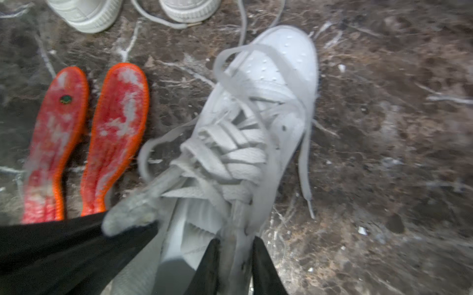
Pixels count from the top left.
On which side, left or right, of the fingers is the shoelace at (x=176, y=26)? Return JSON.
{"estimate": "left"}
Give the two-axis move, ignoring depth, that centers the gripper on the shoe at (x=211, y=198). Measure in mm. Return JSON. Positive means right and up.
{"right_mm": -12, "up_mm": 30}
how far ahead along the gripper direction is the shoelace at (x=176, y=26)
Measure in mm. Return JSON.
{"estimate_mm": 189}
In the tool frame, where vertically is the shoelace at (x=176, y=26) compared with the gripper's line of pointing? Measure in mm. Return JSON. Use signs: + is up.
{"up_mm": 127}
